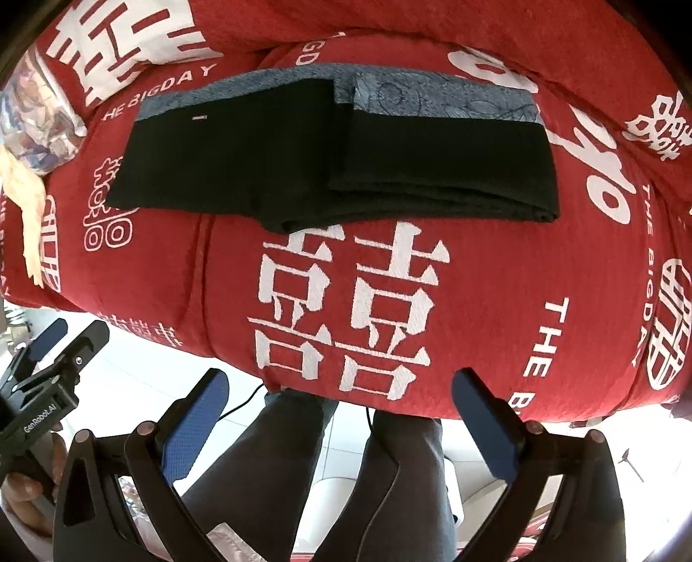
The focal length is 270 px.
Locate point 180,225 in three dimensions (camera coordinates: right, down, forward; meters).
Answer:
(-0.217, -0.095, 0.310)

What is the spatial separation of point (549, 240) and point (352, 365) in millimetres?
280

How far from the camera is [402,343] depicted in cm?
28.2

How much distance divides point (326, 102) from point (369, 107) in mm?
53

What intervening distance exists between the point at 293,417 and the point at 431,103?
1.534 ft

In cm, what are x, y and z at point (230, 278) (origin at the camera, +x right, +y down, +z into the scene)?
(-13.4, -2.1, 30.8)

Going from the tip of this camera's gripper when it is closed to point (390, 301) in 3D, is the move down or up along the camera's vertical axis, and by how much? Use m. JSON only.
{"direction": "up", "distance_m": 0.030}

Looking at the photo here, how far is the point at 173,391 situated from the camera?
1001mm

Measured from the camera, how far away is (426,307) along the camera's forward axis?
10.58 inches

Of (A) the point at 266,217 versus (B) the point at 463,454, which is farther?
(B) the point at 463,454

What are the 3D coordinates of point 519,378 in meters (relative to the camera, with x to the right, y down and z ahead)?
(0.229, 0.107, 0.271)

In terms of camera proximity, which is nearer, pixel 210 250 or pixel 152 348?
pixel 210 250

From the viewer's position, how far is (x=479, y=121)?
0.202 meters

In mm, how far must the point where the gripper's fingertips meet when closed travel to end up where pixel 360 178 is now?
164

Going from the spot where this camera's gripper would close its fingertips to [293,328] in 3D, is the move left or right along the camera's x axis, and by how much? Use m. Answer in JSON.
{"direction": "left", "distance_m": 0.053}

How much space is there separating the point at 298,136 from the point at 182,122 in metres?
0.189

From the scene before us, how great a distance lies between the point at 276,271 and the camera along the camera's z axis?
0.288m

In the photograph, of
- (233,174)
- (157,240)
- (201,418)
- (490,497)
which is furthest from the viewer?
(490,497)

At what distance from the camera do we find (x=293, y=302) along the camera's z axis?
0.291m

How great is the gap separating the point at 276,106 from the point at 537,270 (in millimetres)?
358

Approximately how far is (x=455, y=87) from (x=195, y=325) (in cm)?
44.8

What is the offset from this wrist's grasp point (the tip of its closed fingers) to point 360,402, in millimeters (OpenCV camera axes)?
(26, 106, 204)

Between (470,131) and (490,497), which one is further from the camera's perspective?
(490,497)

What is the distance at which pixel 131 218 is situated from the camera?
12.12 inches

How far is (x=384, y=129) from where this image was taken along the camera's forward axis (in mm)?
217

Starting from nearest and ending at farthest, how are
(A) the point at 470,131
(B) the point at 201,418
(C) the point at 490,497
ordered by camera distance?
(B) the point at 201,418 < (A) the point at 470,131 < (C) the point at 490,497

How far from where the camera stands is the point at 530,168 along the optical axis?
0.190 metres
